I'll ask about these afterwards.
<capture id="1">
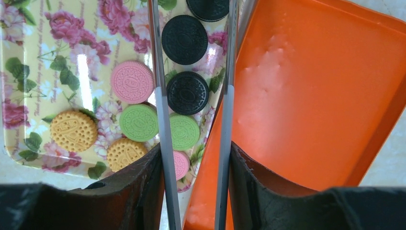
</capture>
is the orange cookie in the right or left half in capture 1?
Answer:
left
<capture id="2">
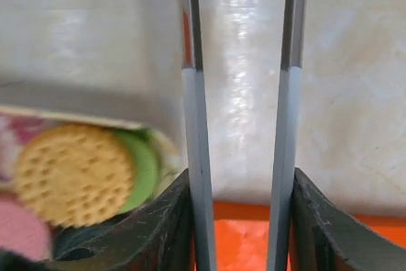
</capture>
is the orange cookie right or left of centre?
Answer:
left
